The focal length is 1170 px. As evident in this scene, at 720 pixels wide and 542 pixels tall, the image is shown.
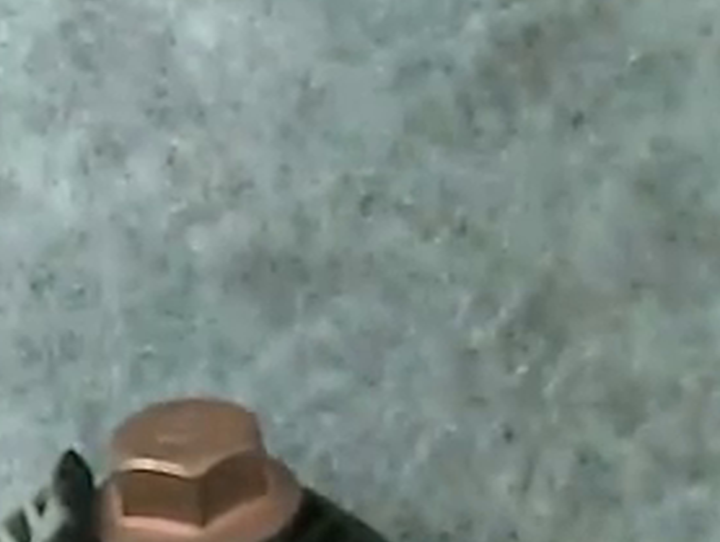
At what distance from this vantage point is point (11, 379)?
0.13 meters

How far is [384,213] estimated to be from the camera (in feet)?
0.44

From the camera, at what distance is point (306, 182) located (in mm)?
133

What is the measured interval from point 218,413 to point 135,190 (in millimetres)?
33

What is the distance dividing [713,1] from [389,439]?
0.06 m

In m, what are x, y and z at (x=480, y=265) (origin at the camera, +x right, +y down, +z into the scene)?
(0.014, 0.000, 0.136)

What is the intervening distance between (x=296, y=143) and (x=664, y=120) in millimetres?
42

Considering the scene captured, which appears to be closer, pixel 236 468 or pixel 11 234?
pixel 236 468

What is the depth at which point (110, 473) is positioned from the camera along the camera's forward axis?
10.7cm

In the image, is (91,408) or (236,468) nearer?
(236,468)

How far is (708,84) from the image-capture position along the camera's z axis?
139 mm

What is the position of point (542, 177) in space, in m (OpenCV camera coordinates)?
(0.020, -0.010, 0.136)

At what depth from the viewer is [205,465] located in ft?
0.34

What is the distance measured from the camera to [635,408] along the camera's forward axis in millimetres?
138

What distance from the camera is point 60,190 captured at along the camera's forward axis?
12.9 cm

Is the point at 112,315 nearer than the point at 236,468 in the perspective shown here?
No

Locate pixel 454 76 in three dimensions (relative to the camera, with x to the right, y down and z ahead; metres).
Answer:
(0.010, -0.022, 0.135)

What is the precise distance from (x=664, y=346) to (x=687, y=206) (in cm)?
1.6

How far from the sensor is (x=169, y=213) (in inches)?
5.14
